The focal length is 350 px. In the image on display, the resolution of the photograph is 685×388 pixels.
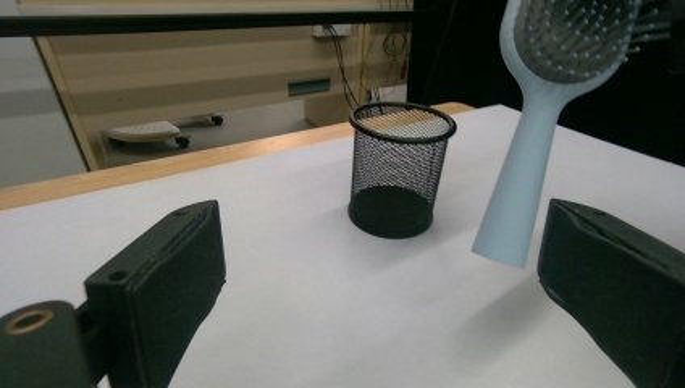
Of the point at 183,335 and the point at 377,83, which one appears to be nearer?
the point at 183,335

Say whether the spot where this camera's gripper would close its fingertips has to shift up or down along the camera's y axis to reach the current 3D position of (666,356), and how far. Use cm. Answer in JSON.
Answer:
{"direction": "down", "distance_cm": 2.1}

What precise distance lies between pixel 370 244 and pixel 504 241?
0.126 meters

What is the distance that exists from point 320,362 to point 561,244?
16.7 cm

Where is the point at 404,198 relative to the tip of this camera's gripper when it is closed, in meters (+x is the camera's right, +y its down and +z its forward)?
(0.042, -0.004, 0.178)

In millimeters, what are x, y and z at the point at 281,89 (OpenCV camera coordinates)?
(-266, -454, 1527)

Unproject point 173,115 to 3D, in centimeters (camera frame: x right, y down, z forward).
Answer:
(-65.4, -30.3, 134.8)

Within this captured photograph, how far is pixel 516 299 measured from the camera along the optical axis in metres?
0.256

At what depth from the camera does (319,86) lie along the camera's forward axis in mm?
1605

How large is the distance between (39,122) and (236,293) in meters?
1.258

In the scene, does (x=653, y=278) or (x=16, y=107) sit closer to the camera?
(x=653, y=278)

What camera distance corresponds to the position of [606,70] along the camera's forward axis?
0.191 meters

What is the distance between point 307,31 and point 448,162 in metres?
1.217

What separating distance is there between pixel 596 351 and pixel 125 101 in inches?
56.89

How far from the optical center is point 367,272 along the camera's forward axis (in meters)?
0.276

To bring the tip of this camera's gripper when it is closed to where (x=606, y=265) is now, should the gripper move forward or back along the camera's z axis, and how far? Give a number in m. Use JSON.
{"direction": "back", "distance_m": 0.040}

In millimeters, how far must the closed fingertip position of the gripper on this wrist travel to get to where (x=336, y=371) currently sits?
135

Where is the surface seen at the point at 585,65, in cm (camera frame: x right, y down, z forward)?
(13.4, -7.1, 19.2)

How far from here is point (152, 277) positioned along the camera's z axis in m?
0.062

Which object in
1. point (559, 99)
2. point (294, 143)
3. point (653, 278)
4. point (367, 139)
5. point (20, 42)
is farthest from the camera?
point (20, 42)

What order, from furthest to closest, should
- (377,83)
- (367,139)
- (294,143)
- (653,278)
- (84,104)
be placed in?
1. (377,83)
2. (84,104)
3. (294,143)
4. (367,139)
5. (653,278)

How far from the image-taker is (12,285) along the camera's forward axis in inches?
9.92

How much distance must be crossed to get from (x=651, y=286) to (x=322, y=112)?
2.030m

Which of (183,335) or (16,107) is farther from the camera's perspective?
(16,107)

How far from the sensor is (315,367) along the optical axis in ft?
0.681

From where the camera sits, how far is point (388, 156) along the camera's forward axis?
0.272m

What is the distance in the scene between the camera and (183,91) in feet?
4.342
